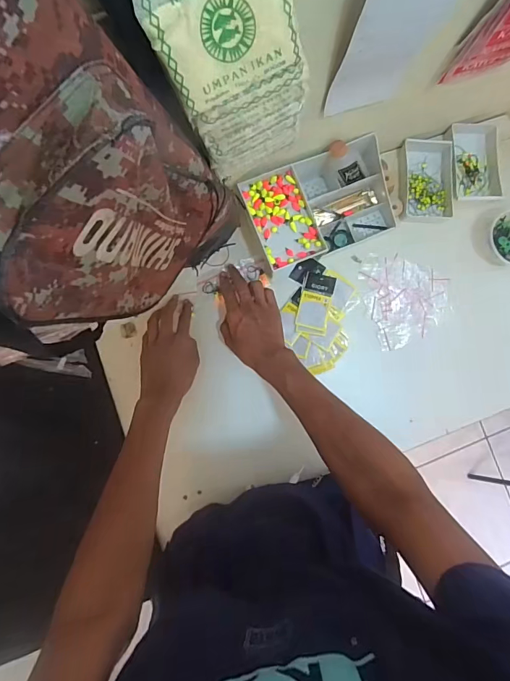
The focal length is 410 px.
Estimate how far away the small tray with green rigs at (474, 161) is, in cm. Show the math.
Edges: (471, 123), (478, 200)
Physical size: about 13.5 cm
Size in the image = sqrt((478 - 471)^2 + (200 - 123)^2) = 77 px
Distance from the camera = focal length * physical size / size in the image = 410 * 13.5 / 77 = 71.9 cm
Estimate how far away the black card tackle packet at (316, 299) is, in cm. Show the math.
Edges: (322, 273), (307, 332)
Physical size: about 10.2 cm
Size in the image = sqrt((322 - 307)^2 + (332 - 273)^2) = 61 px
Distance from the camera = focal length * physical size / size in the image = 410 * 10.2 / 61 = 68.6 cm
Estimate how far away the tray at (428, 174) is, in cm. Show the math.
Edges: (427, 139), (428, 218)
Physical size: about 14.1 cm
Size in the image = sqrt((428 - 427)^2 + (218 - 139)^2) = 79 px
Distance from the camera = focal length * physical size / size in the image = 410 * 14.1 / 79 = 73.2 cm
